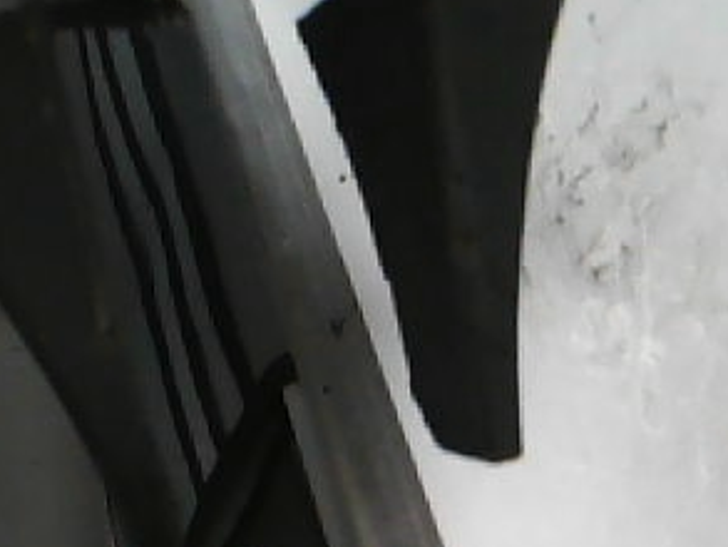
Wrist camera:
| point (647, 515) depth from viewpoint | 25.3 cm |
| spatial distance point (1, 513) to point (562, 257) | 96.1 cm |
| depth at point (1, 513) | 113.2 cm |
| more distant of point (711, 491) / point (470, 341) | point (711, 491) |
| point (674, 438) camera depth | 25.7 cm |
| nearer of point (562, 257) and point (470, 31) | point (470, 31) |
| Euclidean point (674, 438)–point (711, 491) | 1.4 cm |
